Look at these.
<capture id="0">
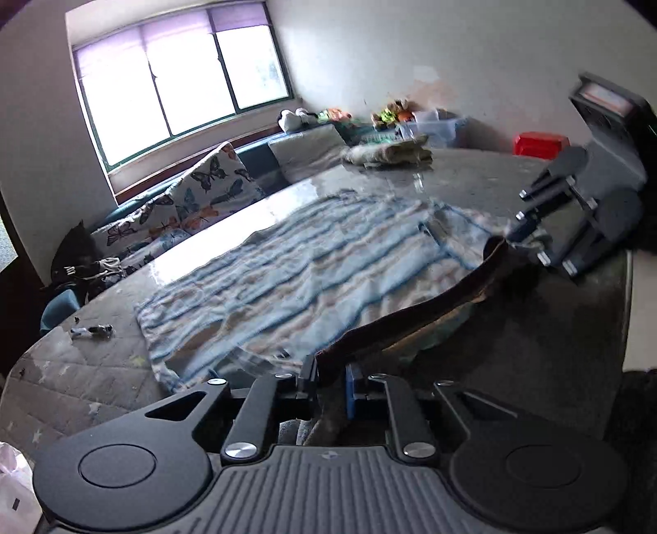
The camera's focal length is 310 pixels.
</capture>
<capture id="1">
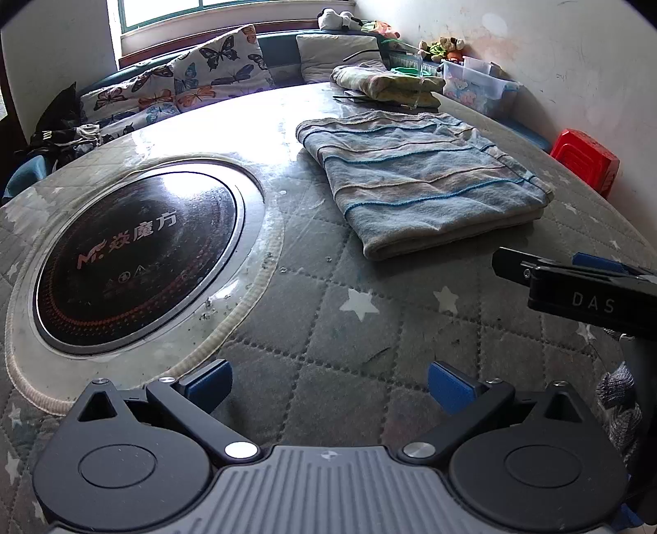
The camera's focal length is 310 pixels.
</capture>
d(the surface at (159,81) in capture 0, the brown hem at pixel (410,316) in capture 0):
3.13 meters
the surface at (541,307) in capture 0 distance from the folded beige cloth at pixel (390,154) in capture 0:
0.54 meters
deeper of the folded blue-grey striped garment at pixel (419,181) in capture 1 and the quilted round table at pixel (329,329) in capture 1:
the folded blue-grey striped garment
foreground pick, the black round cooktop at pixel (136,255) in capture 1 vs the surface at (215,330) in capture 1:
the surface at (215,330) in capture 1
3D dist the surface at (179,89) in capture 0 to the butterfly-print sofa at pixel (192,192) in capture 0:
1.43 meters
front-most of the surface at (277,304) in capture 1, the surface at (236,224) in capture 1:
the surface at (277,304) in capture 1
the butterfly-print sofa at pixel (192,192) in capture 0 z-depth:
1.74 meters
